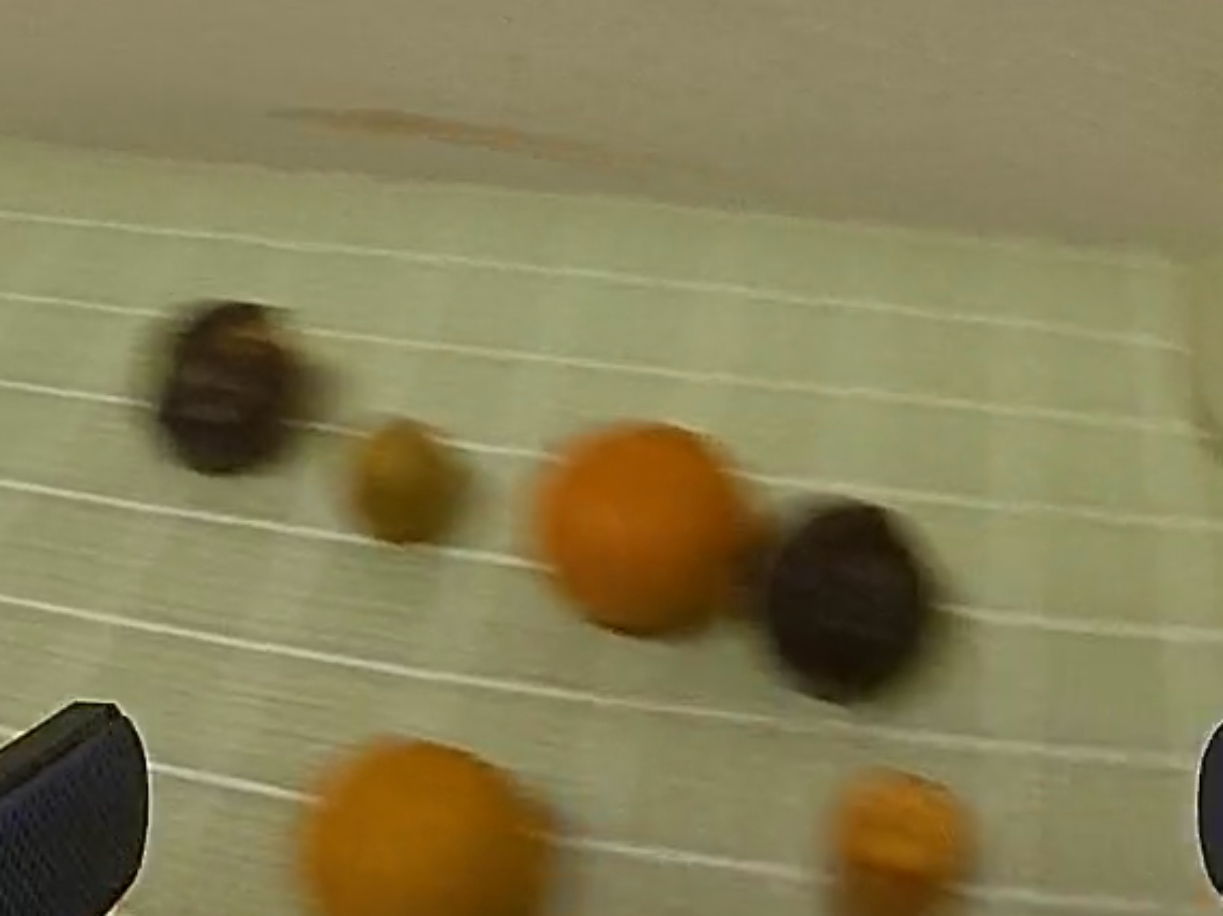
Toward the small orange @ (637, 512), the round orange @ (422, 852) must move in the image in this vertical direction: up.
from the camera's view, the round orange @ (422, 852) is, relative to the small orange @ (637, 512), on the left.
